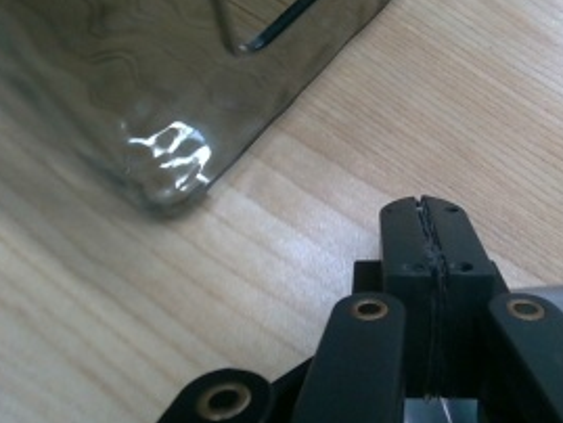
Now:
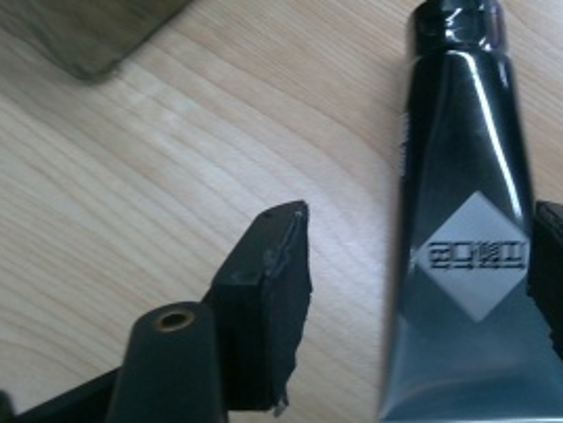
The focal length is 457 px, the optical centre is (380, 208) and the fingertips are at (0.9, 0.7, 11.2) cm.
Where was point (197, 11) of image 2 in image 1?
[312, 102]
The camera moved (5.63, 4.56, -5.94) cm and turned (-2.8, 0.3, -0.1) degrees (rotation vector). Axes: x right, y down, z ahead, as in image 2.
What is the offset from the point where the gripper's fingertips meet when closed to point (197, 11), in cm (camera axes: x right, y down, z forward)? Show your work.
Same point in image 1: (312, 102)
Lens distortion: small
Without the rotation = (312, 102) rotated by (2.8, -0.3, 0.1) degrees = (309, 78)
Parallax in x = 309 - 197 = 112 px
Pixels from centre = 309 - 380 = -71 px
Depth = (focal length * move right - pixels from centre * move ahead) / parallax = (457 * 5.63 - (-71) * (-5.94)) / 112 = (2572.91 - 421.74) / 112 = 2151.17 / 112 = 19.2 cm
Right of the camera = (x - centre x) * depth / focal length = (197 - 380) * 19.2 / 457 = -7.7 cm
Down from the camera = (y - centre y) * depth / focal length = (11 - 208) * 19.2 / 457 = -8.3 cm
From the fingertips = (right, down, depth) - fingertips = (-7.7, -8.3, 19.2) - (0.9, 0.7, 11.2) = (-8.6, -9.0, 8.0) cm
Is that point where the fingertips would close? no
